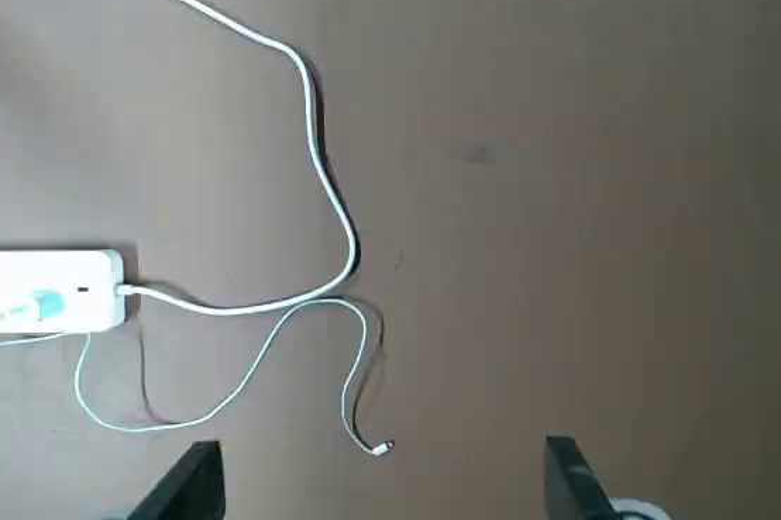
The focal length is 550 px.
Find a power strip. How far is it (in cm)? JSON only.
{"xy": [45, 291], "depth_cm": 57.9}
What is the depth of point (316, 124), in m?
0.607
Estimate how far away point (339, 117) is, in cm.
60.8
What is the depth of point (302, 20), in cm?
60.0
